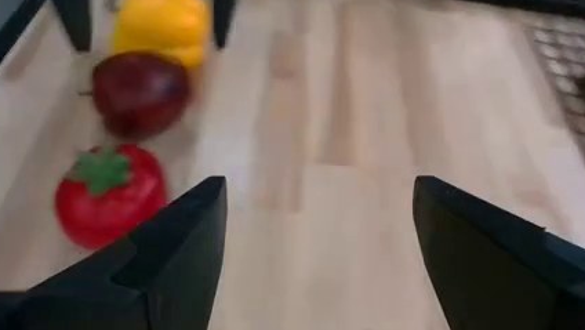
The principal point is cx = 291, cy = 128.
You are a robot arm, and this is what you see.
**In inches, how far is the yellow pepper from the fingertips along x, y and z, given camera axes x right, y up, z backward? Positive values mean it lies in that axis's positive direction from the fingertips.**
-4.5, 3.8, -10.1

